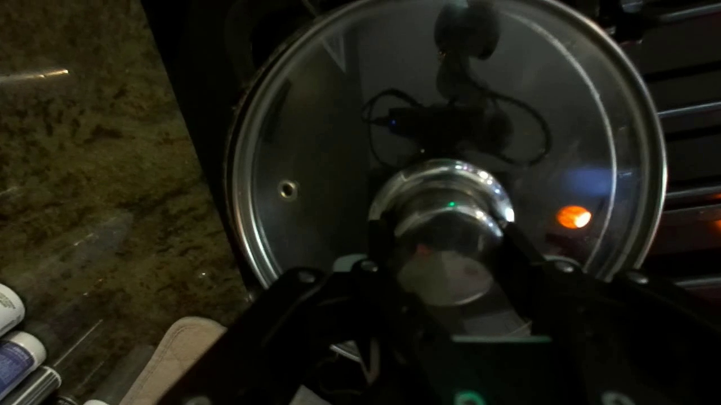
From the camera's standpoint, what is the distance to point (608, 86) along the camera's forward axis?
175mm

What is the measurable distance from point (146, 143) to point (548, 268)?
0.314 meters

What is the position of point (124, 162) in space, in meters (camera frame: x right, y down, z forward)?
(-0.196, -0.034, 0.338)

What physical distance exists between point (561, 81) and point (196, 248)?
0.311 m

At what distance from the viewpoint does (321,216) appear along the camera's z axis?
20.8 centimetres

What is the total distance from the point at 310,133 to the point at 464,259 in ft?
0.303

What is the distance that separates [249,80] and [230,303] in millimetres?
213

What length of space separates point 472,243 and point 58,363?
0.492 metres

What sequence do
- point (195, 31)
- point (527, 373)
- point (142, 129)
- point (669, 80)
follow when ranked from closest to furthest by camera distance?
point (527, 373) → point (669, 80) → point (195, 31) → point (142, 129)

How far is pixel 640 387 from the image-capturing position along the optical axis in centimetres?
7.2

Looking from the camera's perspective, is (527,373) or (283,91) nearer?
(527,373)

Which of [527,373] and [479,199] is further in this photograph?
[479,199]

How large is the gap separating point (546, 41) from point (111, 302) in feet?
1.393

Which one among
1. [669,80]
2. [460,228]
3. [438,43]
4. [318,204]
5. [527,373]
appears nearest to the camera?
[527,373]

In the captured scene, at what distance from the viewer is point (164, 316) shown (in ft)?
1.304

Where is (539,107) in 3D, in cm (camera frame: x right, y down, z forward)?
(7.7, -4.3, 18.1)

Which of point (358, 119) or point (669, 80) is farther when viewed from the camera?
point (669, 80)

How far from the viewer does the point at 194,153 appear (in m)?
0.326

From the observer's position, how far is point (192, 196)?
34.2 centimetres

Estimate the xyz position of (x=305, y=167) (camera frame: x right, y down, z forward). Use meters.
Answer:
(-0.028, -0.018, 0.200)

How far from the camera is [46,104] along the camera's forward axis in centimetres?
32.6

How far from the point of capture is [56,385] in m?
0.445

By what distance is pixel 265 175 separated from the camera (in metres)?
0.202
